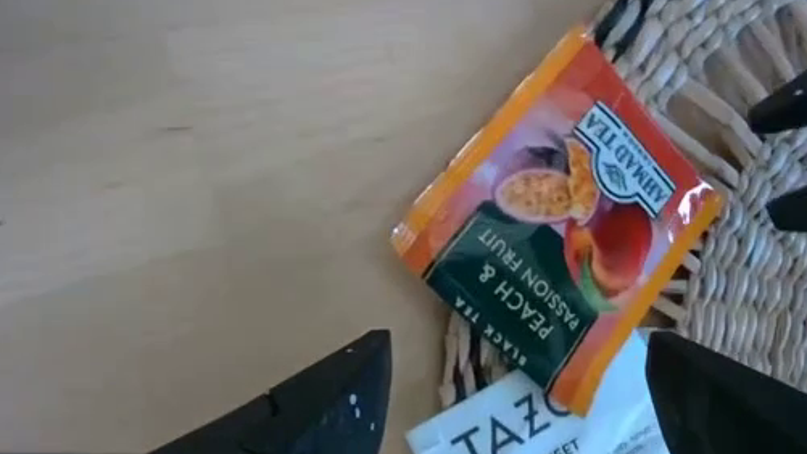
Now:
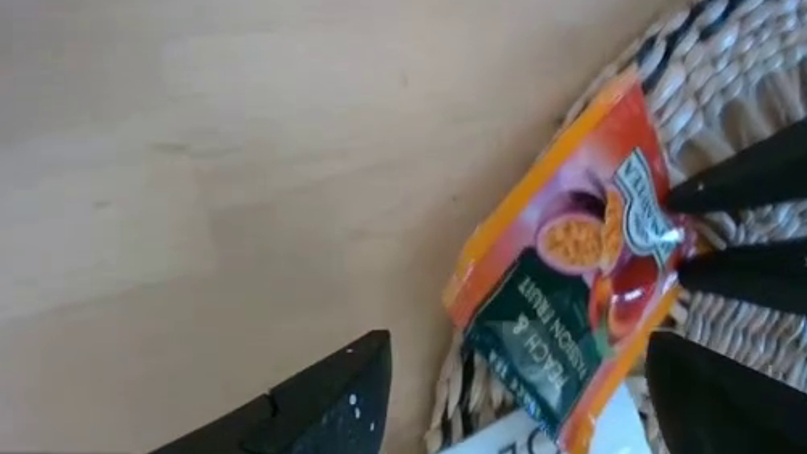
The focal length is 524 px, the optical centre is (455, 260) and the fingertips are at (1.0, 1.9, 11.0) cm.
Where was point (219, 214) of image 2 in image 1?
[223, 189]
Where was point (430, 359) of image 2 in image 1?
[437, 316]
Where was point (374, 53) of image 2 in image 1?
[359, 34]
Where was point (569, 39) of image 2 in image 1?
[546, 7]
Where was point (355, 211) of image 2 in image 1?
[347, 183]
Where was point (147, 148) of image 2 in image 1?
[152, 132]
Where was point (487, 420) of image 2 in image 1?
[499, 374]
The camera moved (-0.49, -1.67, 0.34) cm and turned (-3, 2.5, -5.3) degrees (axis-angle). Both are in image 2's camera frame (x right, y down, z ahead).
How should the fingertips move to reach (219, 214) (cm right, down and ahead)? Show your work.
Match in image 1: (223, 189)
Lens distortion: small
Corrected for the turn = (223, 189) rotated by (3, -2.5, 5.3) degrees = (202, 136)
Parallax in y = 136 - 214 = -78 px
Pixels from centre = 136 - 260 = -124 px
Depth = (focal length · move down - pixels from centre · move ahead) / parallax = (524 · (-1.67) - (-124) · 0.34) / (-78) = (-875.08 - (-42.16)) / (-78) = -832.92 / (-78) = 10.7 cm
Right of the camera = (x - centre x) · depth / focal length = (219 - 455) · 10.7 / 524 = -4.8 cm
Down from the camera = (y - centre y) · depth / focal length = (214 - 260) · 10.7 / 524 = -0.9 cm
Offset = (right, down, depth) - fingertips = (-4.8, -0.9, 10.7) - (1.0, 1.9, 11.0) = (-5.8, -2.8, -0.3) cm
Between the fingers? no
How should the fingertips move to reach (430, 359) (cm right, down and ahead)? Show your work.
Match in image 1: (437, 316)
Lens distortion: small
Corrected for the turn = (437, 316) rotated by (3, -2.5, 5.3) degrees = (410, 286)
Parallax in y = 286 - 359 = -73 px
Pixels from centre = 286 - 260 = 26 px
Depth = (focal length · move down - pixels from centre · move ahead) / parallax = (524 · (-1.67) - 26 · 0.34) / (-73) = (-875.08 - 8.84) / (-73) = -883.92 / (-73) = 12.1 cm
Right of the camera = (x - centre x) · depth / focal length = (430 - 455) · 12.1 / 524 = -0.6 cm
Down from the camera = (y - centre y) · depth / focal length = (359 - 260) · 12.1 / 524 = 2.3 cm
Offset = (right, down, depth) - fingertips = (-0.6, 2.3, 12.1) - (1.0, 1.9, 11.0) = (-1.6, 0.4, 1.1) cm
Between the fingers? maybe
